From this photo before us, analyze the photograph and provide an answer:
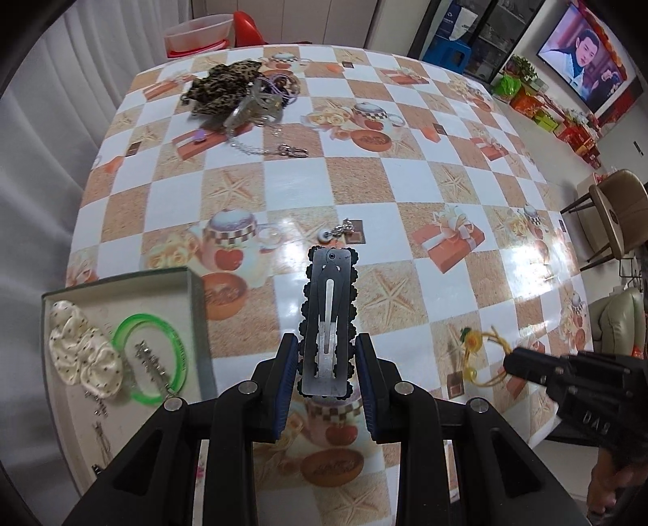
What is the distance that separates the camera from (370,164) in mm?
260

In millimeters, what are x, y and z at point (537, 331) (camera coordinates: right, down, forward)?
(276, 72, 234)

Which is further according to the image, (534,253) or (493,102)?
(493,102)

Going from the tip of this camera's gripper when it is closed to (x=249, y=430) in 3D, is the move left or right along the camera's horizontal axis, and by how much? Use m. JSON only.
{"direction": "left", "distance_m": 0.024}

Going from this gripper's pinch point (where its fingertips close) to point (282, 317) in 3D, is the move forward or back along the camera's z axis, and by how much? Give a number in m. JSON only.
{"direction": "forward", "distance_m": 0.071}

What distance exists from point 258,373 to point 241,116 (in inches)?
10.84

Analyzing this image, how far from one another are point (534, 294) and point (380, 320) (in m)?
0.237

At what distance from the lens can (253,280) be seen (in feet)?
0.677

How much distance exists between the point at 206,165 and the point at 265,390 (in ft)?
0.814

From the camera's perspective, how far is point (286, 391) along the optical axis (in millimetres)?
87

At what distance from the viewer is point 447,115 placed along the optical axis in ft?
1.076

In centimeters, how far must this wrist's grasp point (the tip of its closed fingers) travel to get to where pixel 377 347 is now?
9.0

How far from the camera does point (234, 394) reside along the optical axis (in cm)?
7.4

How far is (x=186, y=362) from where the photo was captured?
17.4 centimetres

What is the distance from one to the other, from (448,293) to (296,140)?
236 millimetres

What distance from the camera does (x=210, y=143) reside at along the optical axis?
0.793 feet

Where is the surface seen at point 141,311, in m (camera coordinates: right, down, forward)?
(-0.166, 0.032, 0.179)

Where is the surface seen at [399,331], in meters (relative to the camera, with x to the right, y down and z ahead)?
(0.065, 0.049, 0.211)

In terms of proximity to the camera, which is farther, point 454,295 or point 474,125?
point 474,125

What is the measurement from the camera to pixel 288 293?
20.8cm

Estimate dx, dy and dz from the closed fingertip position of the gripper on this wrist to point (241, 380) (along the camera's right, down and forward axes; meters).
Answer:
(-0.068, 0.050, 0.051)

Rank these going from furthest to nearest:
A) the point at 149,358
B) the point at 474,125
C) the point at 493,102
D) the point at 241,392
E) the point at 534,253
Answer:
the point at 493,102 → the point at 474,125 → the point at 534,253 → the point at 149,358 → the point at 241,392

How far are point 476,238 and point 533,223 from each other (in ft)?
0.524

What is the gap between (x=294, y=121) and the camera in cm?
26.6

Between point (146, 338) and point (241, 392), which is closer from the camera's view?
point (241, 392)

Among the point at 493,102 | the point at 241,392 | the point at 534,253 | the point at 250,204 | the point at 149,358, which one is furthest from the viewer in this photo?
the point at 493,102

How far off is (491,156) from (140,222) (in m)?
0.505
